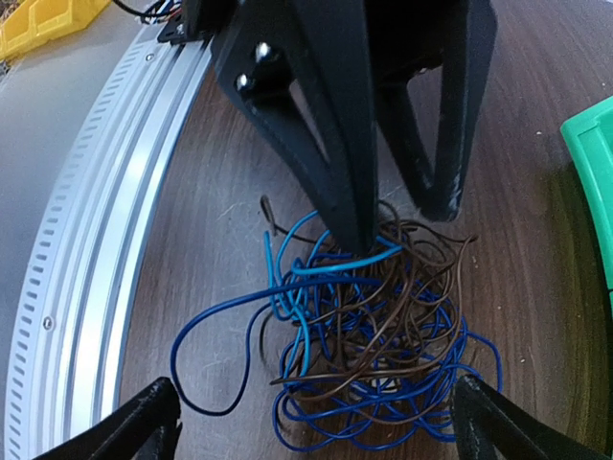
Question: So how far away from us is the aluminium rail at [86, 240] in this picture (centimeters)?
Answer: 21.1 cm.

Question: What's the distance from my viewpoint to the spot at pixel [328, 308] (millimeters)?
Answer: 169 mm.

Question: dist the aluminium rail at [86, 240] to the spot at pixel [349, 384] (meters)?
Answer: 0.214 m.

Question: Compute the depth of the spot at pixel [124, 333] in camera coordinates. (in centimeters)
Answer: 18.2 cm.

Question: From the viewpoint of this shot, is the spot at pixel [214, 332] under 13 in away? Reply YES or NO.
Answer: YES.

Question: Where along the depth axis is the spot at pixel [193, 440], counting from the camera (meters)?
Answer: 0.153 m.

